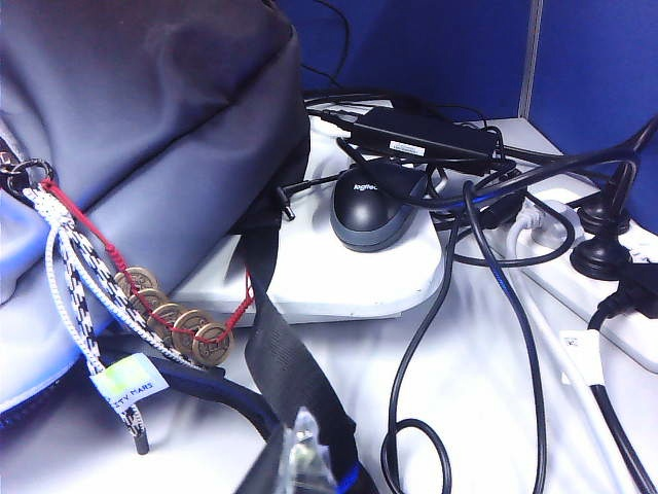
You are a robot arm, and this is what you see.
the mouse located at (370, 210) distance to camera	30 cm.
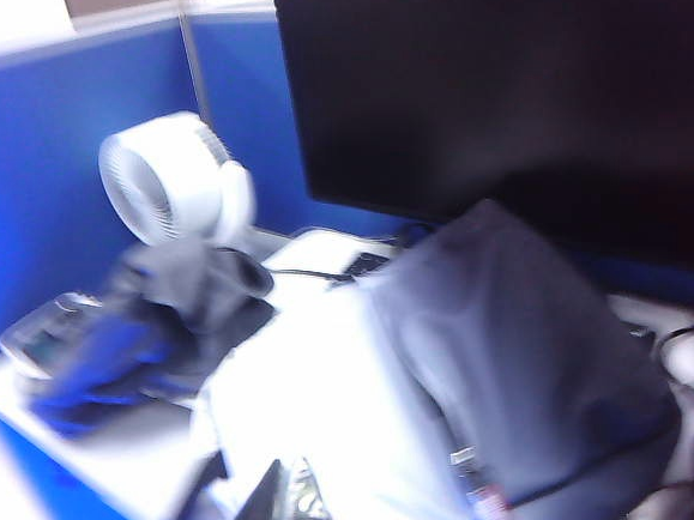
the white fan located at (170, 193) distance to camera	85 cm.
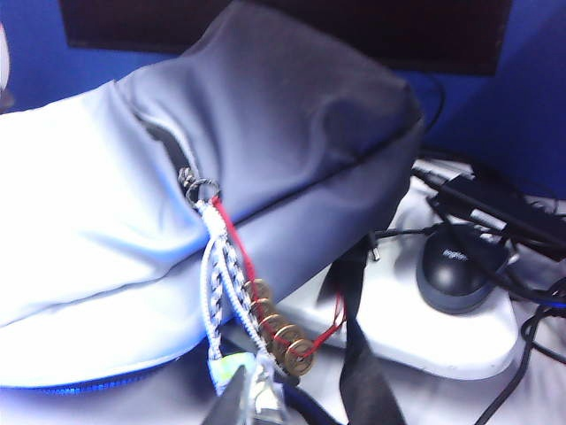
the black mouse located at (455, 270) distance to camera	29 cm.
